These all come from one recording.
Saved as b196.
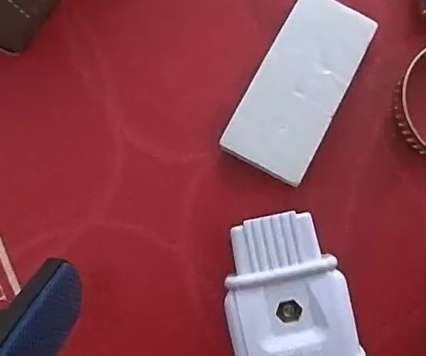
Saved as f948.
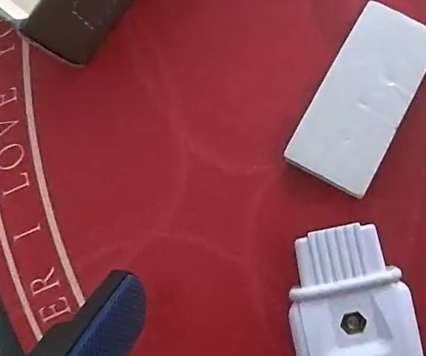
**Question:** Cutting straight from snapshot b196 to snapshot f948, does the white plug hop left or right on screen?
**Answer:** Right.

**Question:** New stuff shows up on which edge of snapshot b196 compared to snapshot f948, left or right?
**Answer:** Right.

